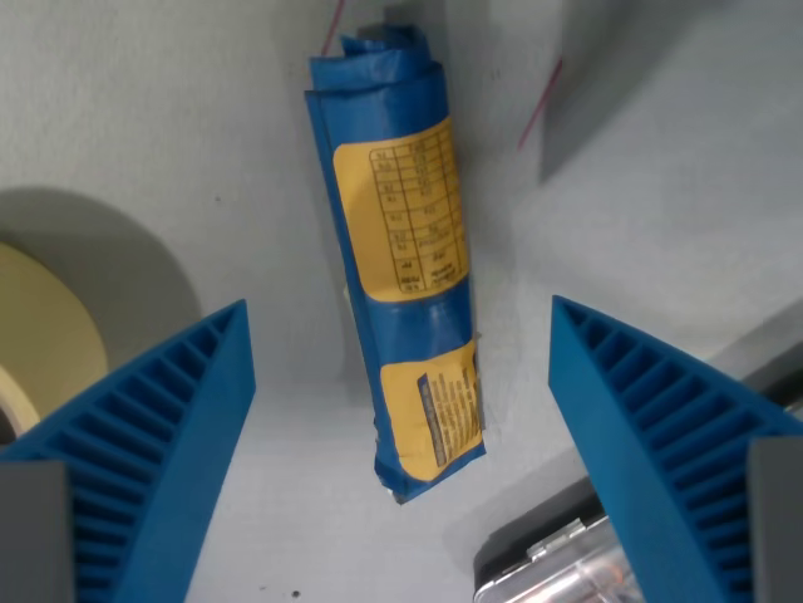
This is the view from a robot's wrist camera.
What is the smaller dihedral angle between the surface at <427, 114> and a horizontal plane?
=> about 27°
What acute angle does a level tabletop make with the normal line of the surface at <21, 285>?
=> about 1°
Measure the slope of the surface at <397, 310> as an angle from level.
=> about 11°
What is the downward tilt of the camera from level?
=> about 64°
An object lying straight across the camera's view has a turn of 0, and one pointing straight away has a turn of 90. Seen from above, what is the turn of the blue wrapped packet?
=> about 82°
